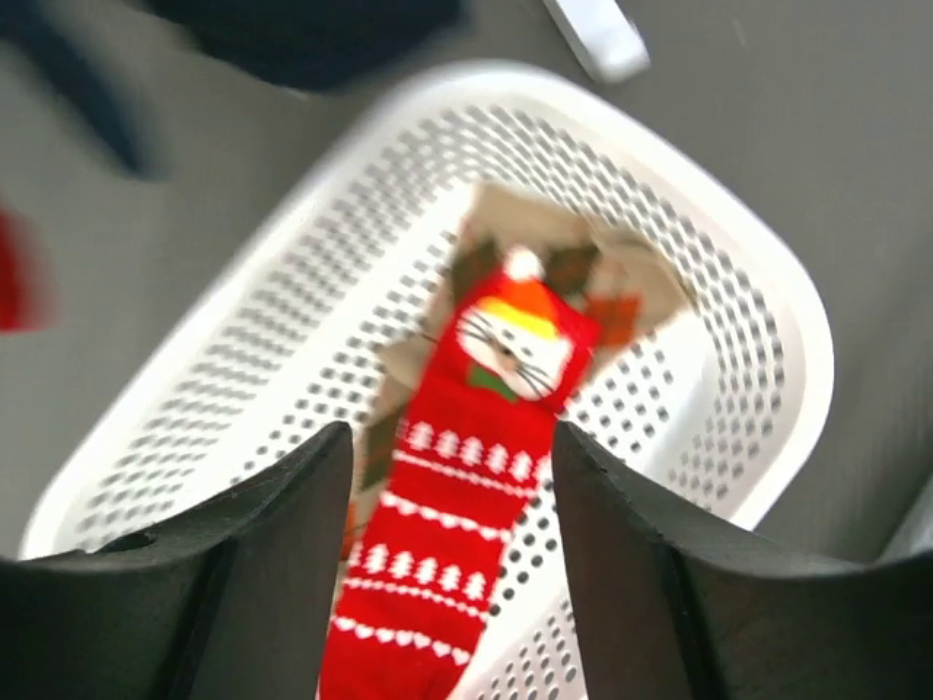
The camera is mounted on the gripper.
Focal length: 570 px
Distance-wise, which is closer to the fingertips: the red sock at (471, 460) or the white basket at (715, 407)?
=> the red sock
